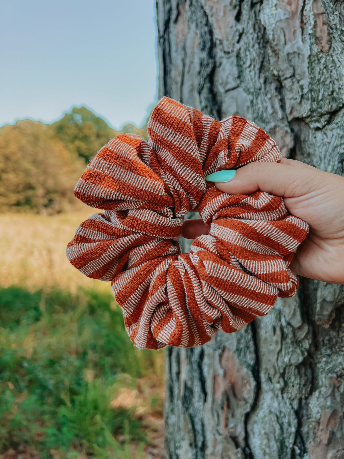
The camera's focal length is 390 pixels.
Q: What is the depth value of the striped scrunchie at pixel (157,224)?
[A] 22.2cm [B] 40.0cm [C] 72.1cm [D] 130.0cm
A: A
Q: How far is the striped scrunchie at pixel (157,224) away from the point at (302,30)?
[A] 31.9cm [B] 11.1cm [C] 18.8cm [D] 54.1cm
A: C
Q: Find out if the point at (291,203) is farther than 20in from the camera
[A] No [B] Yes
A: A
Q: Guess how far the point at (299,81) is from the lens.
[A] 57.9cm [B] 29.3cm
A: B
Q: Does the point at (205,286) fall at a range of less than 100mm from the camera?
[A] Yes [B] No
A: B
